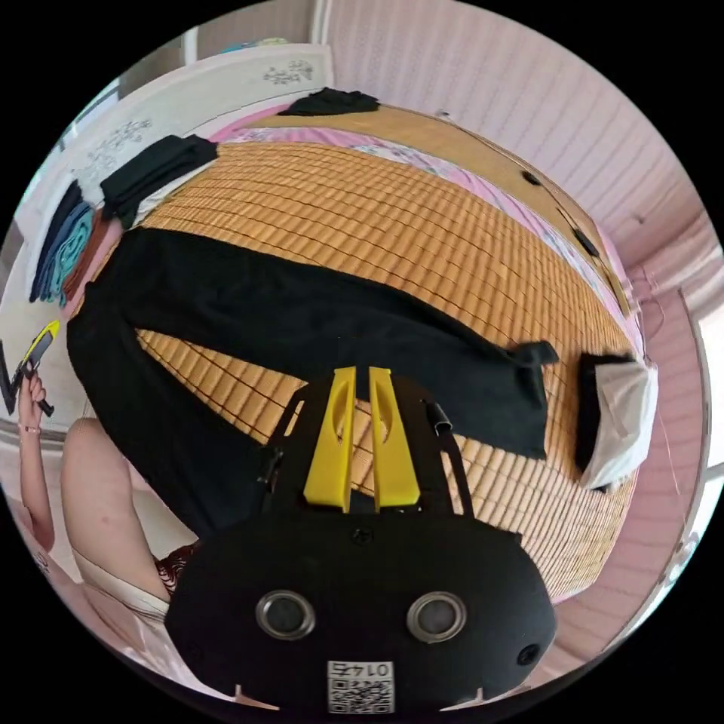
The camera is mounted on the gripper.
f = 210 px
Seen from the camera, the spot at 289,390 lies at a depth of 0.225 m.
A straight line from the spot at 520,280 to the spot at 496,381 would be 0.220 m long.
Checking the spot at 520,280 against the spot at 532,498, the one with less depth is the spot at 532,498.
